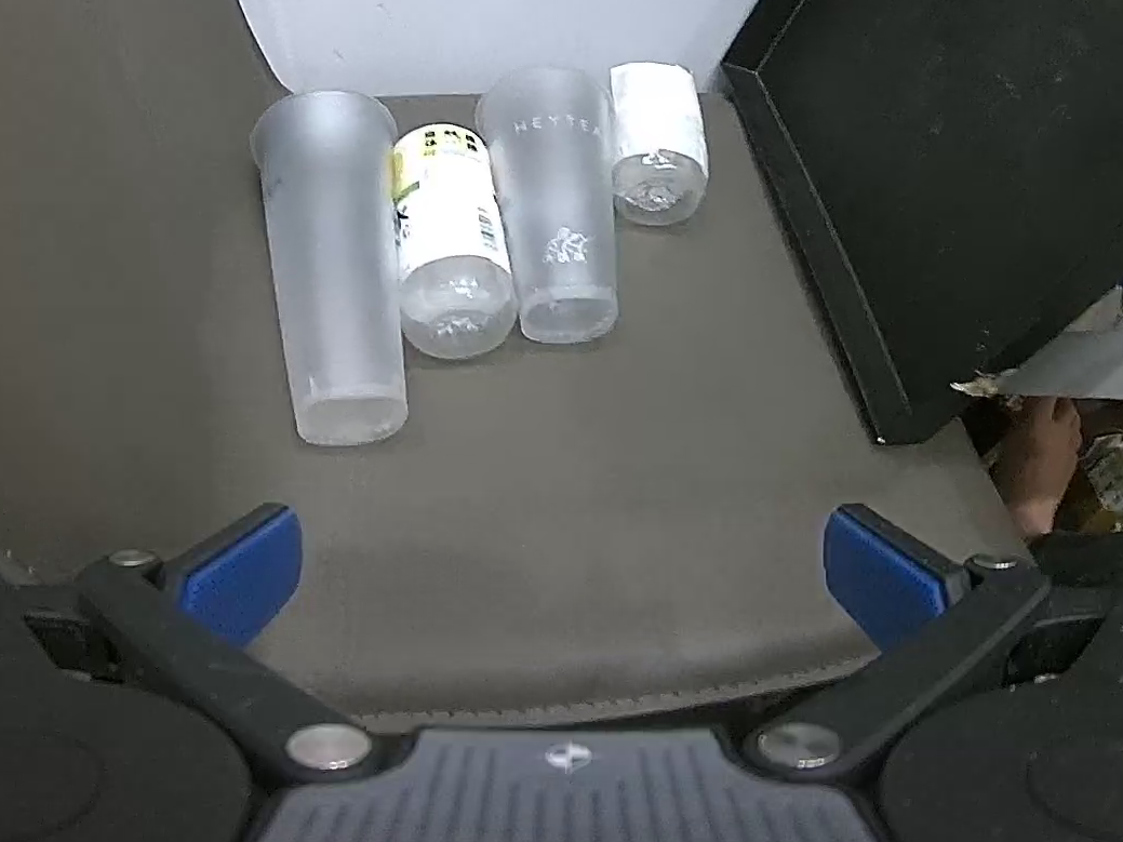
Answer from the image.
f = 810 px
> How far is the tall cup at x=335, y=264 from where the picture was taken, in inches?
14.4 inches
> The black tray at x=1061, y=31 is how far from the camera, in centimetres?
31.0 centimetres
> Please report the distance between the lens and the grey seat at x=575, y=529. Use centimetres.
36.9 centimetres
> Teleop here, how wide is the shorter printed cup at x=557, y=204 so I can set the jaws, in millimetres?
60 millimetres
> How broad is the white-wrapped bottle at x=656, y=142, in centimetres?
5.5 centimetres
